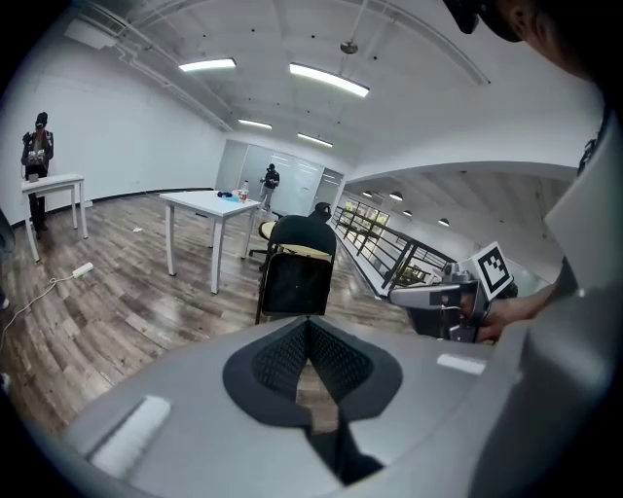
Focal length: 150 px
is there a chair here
yes
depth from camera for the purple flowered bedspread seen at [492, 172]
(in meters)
This photo doesn't show any purple flowered bedspread.
